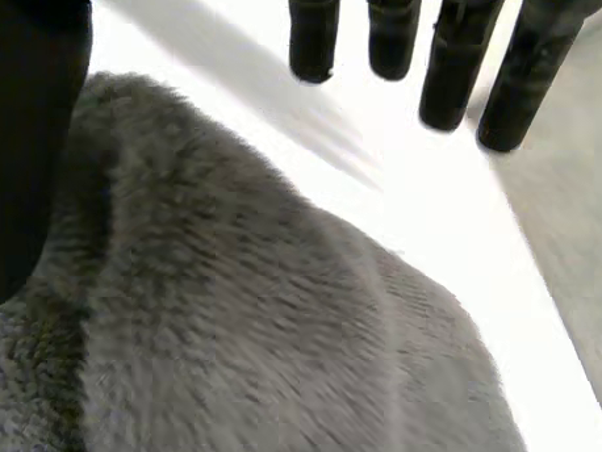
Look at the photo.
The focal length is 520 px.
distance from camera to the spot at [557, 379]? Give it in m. Approximately 0.505m.
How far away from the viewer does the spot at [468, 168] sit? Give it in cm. It's about 66.2cm away.
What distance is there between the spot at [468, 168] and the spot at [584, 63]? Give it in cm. Roughly 25.5cm in a straight line.
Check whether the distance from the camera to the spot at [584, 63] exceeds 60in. no
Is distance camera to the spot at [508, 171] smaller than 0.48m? no
